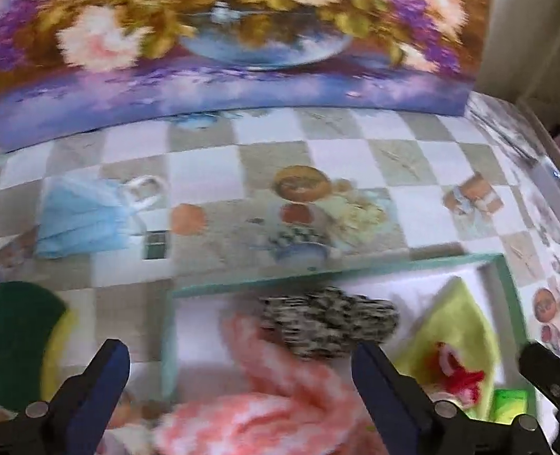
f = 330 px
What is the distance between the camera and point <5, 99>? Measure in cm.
It's about 22.6 cm away.
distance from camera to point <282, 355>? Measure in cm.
18.0 cm, roughly.
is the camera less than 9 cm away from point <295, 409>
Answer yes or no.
No
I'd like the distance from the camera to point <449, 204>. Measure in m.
Point <449, 204> sits about 0.301 m away.
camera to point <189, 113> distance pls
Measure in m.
0.314 m from the camera.
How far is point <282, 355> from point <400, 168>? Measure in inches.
About 8.9 in.
